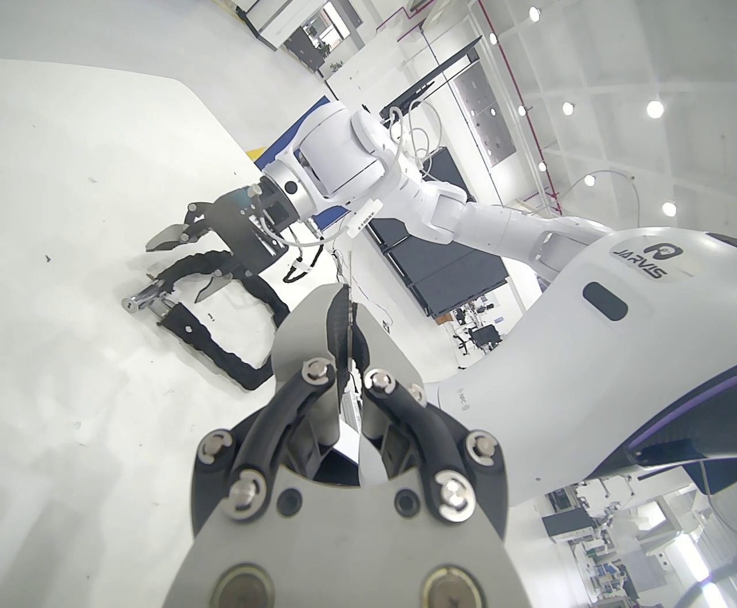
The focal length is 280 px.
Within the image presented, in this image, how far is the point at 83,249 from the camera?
0.26m

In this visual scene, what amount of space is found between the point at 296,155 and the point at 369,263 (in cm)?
351.7

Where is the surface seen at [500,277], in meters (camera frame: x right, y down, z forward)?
(2.277, -0.481, 4.207)

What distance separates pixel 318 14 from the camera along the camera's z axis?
495.4 cm

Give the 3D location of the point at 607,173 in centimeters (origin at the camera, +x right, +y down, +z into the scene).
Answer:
(451.8, -240.2, 456.6)

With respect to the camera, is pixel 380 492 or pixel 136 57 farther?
pixel 136 57

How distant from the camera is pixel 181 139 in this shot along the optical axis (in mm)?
500

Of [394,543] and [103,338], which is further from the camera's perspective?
[103,338]

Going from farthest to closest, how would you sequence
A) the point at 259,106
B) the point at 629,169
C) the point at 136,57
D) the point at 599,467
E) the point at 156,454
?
1. the point at 629,169
2. the point at 259,106
3. the point at 136,57
4. the point at 599,467
5. the point at 156,454

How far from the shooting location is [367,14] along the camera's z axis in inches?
196.24

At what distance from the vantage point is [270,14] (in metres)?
4.12

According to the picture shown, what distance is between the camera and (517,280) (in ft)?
17.65

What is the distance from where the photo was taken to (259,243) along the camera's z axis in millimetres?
228

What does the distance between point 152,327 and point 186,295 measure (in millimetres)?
68

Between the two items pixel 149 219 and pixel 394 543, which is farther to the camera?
pixel 149 219

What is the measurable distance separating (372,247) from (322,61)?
4.26m

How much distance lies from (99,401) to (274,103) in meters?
4.45

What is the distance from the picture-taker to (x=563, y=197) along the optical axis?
5.86 meters

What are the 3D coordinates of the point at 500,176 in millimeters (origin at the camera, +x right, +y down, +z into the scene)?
(3449, -3073, 6268)

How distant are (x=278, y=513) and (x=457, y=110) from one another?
23.700 ft

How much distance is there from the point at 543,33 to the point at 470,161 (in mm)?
2385

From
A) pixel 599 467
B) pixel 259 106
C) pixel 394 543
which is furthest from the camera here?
pixel 259 106

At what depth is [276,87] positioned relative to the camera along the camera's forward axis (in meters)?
4.00
